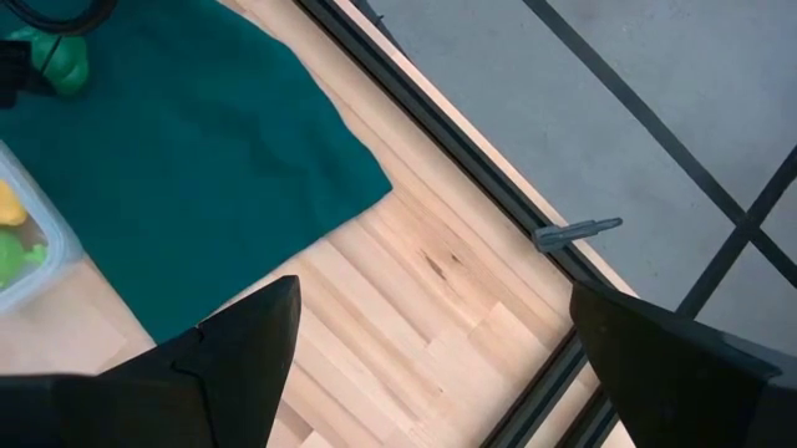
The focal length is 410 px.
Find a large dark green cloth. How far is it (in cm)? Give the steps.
Pixel: (201, 166)
Edges: (95, 31), (277, 265)
Size in pixels = sqrt((277 - 95)^2 + (265 - 31)^2) = 296 px
Actual size ≈ 24.1 cm
Distance = focal length * actual size / size in pixels = 410 * 24.1 / 296 = 33.4 cm
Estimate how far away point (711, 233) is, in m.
1.46
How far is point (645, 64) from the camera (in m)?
1.50
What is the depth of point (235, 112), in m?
0.34
